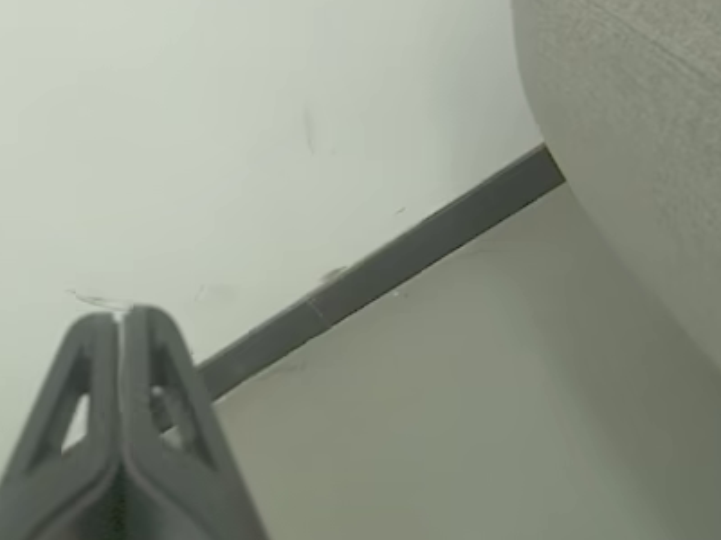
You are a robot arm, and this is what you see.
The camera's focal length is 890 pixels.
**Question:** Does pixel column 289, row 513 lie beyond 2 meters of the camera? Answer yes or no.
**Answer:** No

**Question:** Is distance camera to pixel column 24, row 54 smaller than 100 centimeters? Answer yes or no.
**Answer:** Yes

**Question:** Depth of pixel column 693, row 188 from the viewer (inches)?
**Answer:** Approximately 15.0 inches

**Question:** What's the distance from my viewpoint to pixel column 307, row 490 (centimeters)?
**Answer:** Approximately 81.7 centimeters

